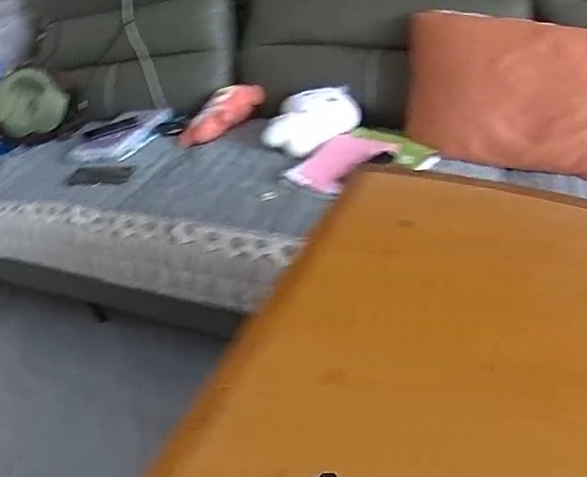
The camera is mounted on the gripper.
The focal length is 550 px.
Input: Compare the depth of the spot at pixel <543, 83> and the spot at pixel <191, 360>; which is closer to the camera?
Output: The spot at pixel <543, 83> is in front.
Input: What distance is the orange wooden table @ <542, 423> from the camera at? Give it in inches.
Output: 10.9 inches or so.
